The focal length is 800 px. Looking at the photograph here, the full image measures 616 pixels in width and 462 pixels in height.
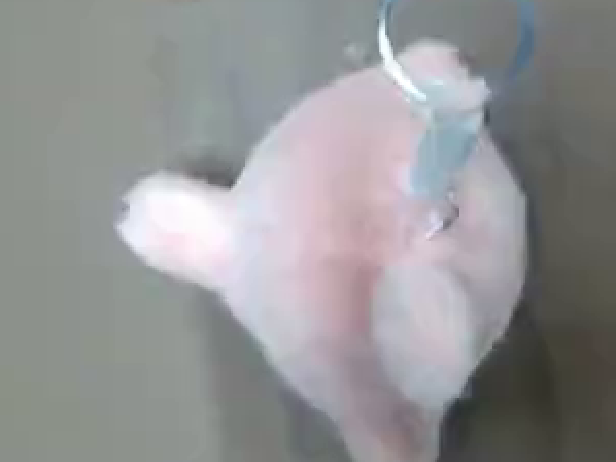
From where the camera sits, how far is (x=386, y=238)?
16.9 centimetres

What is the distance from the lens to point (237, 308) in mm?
194

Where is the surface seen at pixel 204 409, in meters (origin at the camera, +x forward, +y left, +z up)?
(0.248, 0.030, -0.054)

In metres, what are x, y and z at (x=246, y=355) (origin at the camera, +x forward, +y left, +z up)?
(0.244, 0.018, -0.037)

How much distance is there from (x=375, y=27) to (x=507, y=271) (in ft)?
0.300

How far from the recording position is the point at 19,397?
259 mm

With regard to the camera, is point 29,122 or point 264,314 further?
point 29,122

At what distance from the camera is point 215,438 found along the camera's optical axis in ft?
0.813

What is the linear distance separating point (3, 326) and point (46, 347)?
0.014 m

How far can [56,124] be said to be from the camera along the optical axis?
0.251 m

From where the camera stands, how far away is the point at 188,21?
241 mm

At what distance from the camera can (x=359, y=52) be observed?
23.2cm

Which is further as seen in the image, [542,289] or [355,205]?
[542,289]

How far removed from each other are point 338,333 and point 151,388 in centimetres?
9.7

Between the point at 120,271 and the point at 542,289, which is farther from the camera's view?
the point at 120,271

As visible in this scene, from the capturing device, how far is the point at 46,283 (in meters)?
0.255

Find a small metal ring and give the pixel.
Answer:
[456, 9]
